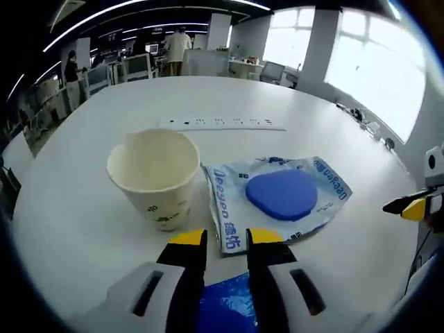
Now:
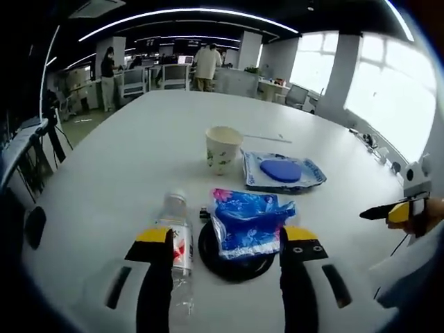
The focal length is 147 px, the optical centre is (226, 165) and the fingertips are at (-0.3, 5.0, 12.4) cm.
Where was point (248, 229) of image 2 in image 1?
out of view
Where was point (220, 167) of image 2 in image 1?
[163, 223]
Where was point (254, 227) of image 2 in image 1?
out of view
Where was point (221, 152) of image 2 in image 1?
[149, 207]
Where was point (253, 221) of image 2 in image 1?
out of view
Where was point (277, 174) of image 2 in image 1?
[279, 206]
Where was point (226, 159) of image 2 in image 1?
[165, 213]
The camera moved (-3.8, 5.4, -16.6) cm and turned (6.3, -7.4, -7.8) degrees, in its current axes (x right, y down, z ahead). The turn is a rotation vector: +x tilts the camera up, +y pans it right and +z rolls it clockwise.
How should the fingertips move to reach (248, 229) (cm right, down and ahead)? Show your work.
Same point in image 1: out of view, so can't triangulate
Depth: about 17.9 cm
Right of the camera: about 2.8 cm
Down from the camera: about 8.4 cm
From the fingertips = (right, down, depth) - fingertips = (2.8, 8.4, 17.9) - (-0.3, 5.0, 12.4) = (3.1, 3.4, 5.5) cm
Between the fingers? no
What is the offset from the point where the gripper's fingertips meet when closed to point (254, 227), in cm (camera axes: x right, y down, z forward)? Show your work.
Same point in image 1: out of view, so can't triangulate
Depth: about 18.2 cm
Right of the camera: about 3.7 cm
Down from the camera: about 8.4 cm
From the fingertips = (right, down, depth) - fingertips = (3.7, 8.4, 18.2) - (-0.3, 5.0, 12.4) = (4.0, 3.4, 5.8) cm
Between the fingers? no
